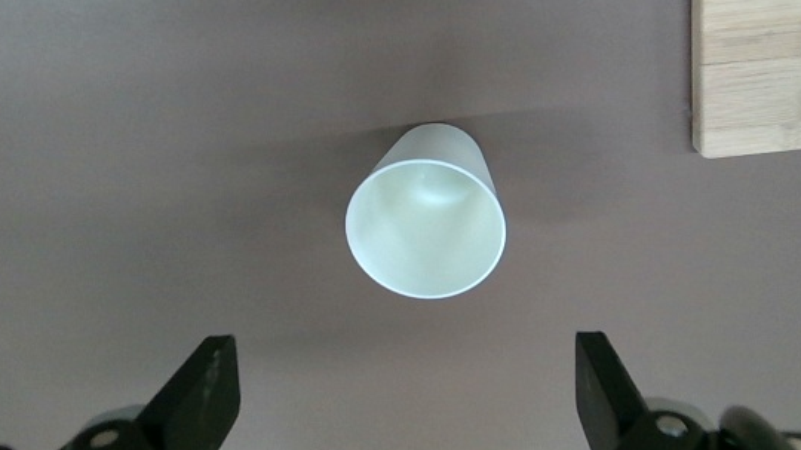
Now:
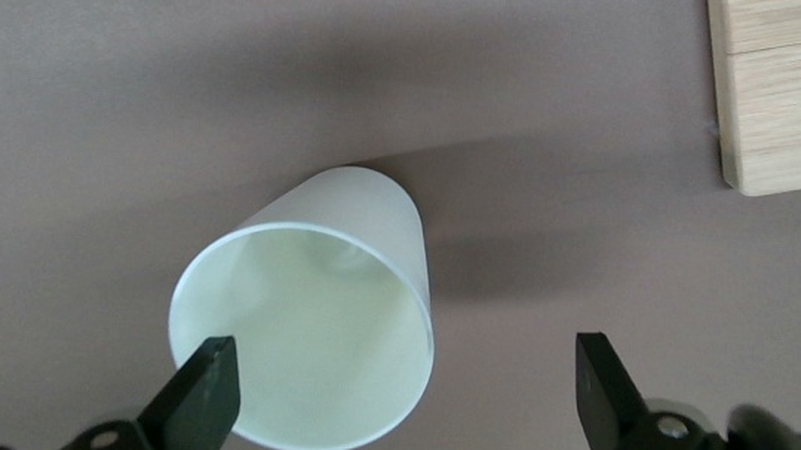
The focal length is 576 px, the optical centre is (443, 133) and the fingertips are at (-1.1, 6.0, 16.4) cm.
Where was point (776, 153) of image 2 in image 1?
[727, 131]
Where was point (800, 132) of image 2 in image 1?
[743, 118]
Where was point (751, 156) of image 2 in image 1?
[710, 132]
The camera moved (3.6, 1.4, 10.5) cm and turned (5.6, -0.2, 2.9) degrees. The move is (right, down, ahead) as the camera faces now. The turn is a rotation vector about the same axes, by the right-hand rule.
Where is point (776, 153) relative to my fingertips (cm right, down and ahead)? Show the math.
Match in image 1: (727, 131)
Lens distortion: small
Corrected for the turn = (727, 131) rotated by (-5.6, 0.2, -2.9) degrees = (731, 173)
Parallax in x = 731 - 776 = -45 px
Pixels from centre = 731 - 443 = 288 px
Depth = (focal length · move right - pixels from centre · move ahead) / parallax = (576 · 3.6 - 288 · 10.5) / (-45) = (2073.6 - 3024) / (-45) = -950.4 / (-45) = 21.1 cm
Right of the camera = (x - centre x) · depth / focal length = (776 - 443) · 21.1 / 576 = 12.2 cm
Down from the camera = (y - centre y) · depth / focal length = (153 - 133) · 21.1 / 576 = 0.7 cm
From the fingertips = (right, down, depth) - fingertips = (12.2, 0.7, 21.1) - (-1.1, 6.0, 16.4) = (13.3, -5.3, 4.7) cm
Is that point where the fingertips would close? no
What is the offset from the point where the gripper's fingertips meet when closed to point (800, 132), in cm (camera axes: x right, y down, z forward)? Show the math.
Match in image 1: (743, 118)
Lens distortion: small
Corrected for the turn = (743, 118) rotated by (-5.6, 0.2, -2.9) degrees = (746, 159)
Parallax in x = 746 - 800 = -54 px
Pixels from centre = 746 - 443 = 303 px
Depth = (focal length · move right - pixels from centre · move ahead) / parallax = (576 · 3.6 - 303 · 10.5) / (-54) = (2073.6 - 3181.5) / (-54) = -1107.9 / (-54) = 20.5 cm
Right of the camera = (x - centre x) · depth / focal length = (800 - 443) · 20.5 / 576 = 12.7 cm
Down from the camera = (y - centre y) · depth / focal length = (132 - 133) · 20.5 / 576 = 0.0 cm
From the fingertips = (right, down, depth) - fingertips = (12.7, 0.0, 20.5) - (-1.1, 6.0, 16.4) = (13.8, -6.0, 4.1) cm
Is that point where the fingertips would close? no
